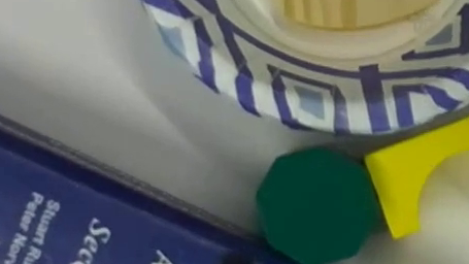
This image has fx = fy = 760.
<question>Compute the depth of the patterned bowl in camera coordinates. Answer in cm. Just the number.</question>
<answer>26.2</answer>
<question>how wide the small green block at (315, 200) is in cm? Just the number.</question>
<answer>3.9</answer>
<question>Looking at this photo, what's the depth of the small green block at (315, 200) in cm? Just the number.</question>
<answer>25.3</answer>
